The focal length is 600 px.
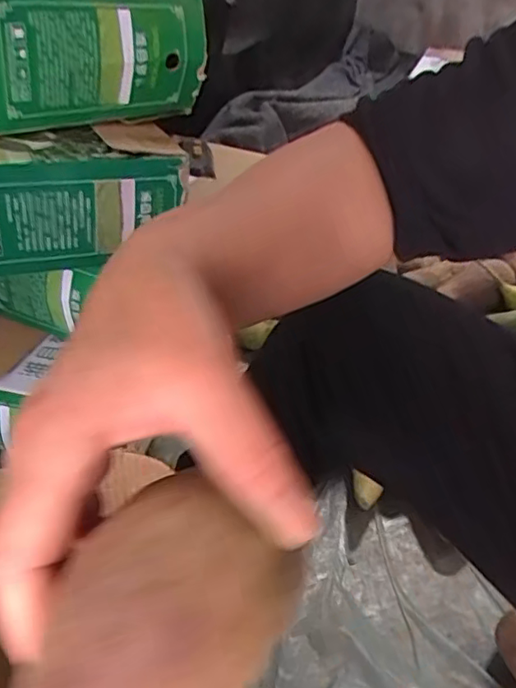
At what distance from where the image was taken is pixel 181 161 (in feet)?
2.33

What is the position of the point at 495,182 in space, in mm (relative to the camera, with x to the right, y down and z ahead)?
(107, -72, 286)

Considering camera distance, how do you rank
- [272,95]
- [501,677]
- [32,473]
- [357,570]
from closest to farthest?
[32,473] → [501,677] → [357,570] → [272,95]

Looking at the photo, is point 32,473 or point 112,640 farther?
point 32,473

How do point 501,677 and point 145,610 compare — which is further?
point 501,677

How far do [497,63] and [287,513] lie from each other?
212 mm

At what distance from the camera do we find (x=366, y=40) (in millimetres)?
2563

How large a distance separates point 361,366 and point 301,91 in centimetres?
184.9

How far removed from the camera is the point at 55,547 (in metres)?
0.16

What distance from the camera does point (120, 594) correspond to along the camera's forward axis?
12.9cm

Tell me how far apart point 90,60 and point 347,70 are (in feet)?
6.76

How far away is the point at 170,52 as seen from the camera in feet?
2.36

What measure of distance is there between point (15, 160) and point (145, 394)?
0.56 m

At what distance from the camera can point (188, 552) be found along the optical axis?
0.14 metres

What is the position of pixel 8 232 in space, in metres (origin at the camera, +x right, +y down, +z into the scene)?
(-0.281, -0.125, 0.668)

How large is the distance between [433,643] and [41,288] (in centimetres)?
65.3

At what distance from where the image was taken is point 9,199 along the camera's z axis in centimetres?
65.1

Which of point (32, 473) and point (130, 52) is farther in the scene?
point (130, 52)

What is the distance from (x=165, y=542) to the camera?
146mm

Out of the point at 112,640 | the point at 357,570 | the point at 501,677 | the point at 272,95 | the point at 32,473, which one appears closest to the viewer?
the point at 112,640

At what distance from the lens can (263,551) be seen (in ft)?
0.54

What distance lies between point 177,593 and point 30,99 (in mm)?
658

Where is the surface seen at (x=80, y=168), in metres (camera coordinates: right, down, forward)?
(-0.195, -0.190, 0.661)
